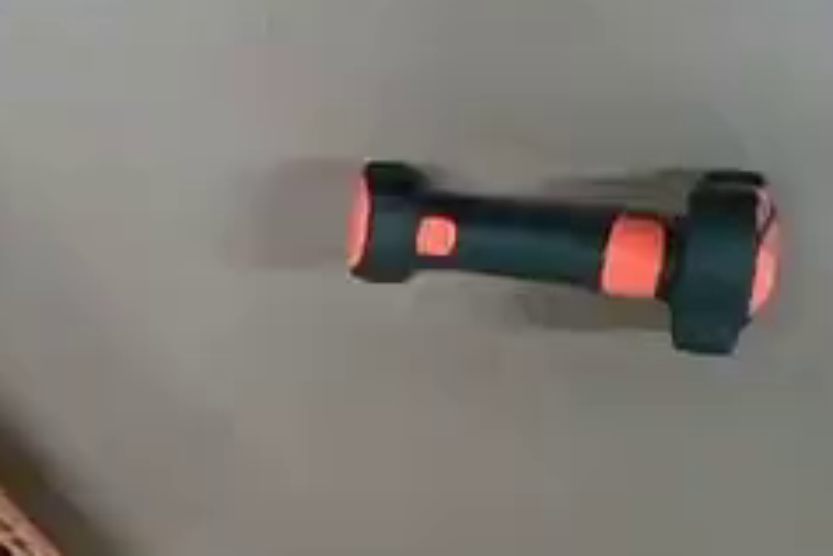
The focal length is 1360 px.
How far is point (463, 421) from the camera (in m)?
0.636
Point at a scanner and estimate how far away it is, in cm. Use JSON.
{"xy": [561, 246], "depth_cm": 55.2}
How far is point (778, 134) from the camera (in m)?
0.608
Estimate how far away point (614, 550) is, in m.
0.644
